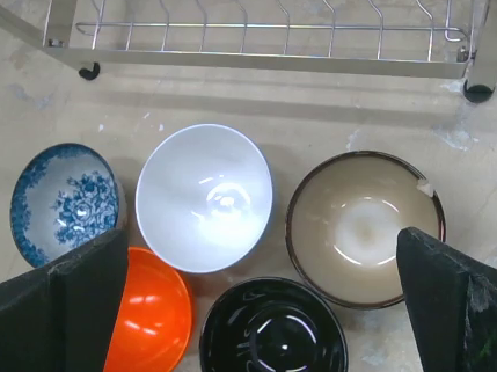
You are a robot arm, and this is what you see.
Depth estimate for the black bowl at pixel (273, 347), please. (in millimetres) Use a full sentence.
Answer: From the lens, the black bowl at pixel (273, 347) is about 374 millimetres away.
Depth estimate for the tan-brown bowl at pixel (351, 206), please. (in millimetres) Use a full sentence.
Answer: From the lens, the tan-brown bowl at pixel (351, 206) is about 373 millimetres away.
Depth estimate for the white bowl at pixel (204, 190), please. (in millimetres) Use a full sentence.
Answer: From the lens, the white bowl at pixel (204, 190) is about 426 millimetres away.
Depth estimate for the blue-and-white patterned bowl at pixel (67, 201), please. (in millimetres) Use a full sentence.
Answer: From the lens, the blue-and-white patterned bowl at pixel (67, 201) is about 455 millimetres away.
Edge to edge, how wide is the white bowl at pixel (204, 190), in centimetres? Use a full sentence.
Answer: The true width of the white bowl at pixel (204, 190) is 11.6 centimetres.
